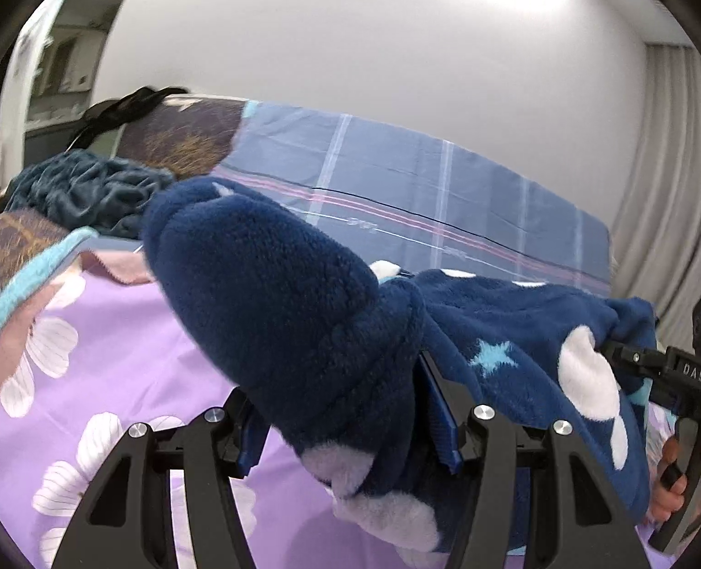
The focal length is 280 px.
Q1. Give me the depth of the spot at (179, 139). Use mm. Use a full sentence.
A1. In camera coordinates, the spot at (179, 139) has a depth of 663 millimetres.

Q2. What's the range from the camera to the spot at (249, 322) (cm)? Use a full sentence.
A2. The camera is separated from the spot at (249, 322) by 7 centimetres.

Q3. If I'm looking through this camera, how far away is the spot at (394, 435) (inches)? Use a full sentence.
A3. The range from the camera to the spot at (394, 435) is 3 inches.

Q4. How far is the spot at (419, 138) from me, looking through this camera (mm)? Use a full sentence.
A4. The spot at (419, 138) appears at a camera distance of 736 millimetres.

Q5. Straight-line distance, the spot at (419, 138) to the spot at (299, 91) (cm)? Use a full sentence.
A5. distance from the spot at (419, 138) to the spot at (299, 91) is roughly 41 centimetres

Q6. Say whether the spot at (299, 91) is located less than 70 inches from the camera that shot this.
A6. yes

